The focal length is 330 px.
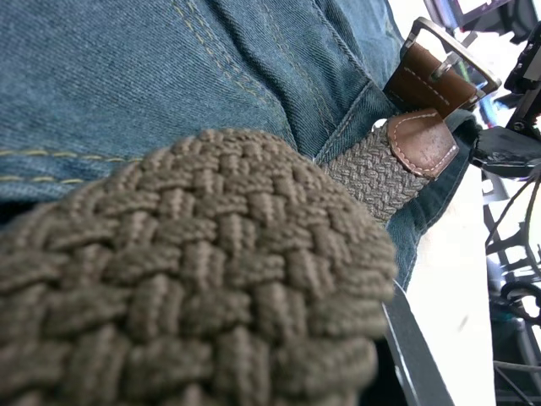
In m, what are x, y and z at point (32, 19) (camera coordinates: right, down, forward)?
(-0.054, -0.041, 0.076)

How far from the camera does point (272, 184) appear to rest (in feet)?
0.212

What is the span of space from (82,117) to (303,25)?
119 mm

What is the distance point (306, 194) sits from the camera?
0.214 ft

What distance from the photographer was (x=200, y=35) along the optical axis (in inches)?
4.42

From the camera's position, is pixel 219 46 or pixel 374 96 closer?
pixel 219 46

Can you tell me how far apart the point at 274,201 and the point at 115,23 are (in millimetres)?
70

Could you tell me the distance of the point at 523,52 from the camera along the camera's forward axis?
18.0cm

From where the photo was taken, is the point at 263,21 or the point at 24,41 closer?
the point at 24,41

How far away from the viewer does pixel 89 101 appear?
0.082 meters

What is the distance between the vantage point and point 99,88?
84mm

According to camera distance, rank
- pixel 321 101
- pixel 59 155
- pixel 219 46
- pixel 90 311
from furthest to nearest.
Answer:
pixel 321 101, pixel 219 46, pixel 59 155, pixel 90 311

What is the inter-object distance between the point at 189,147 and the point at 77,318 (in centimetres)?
3.9

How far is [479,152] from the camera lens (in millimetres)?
191

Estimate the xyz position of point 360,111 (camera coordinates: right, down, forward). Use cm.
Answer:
(4.5, -4.3, 16.3)

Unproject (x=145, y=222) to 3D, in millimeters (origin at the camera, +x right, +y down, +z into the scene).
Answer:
(-20, 4, 56)

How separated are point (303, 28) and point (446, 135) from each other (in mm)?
82

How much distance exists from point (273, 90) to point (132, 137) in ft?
0.215

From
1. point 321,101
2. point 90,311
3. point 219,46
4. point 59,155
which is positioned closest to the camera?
point 90,311

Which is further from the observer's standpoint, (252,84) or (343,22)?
(343,22)

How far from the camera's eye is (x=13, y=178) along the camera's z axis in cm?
6.7

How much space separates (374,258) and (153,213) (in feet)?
0.128

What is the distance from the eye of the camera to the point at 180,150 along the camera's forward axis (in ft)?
0.229
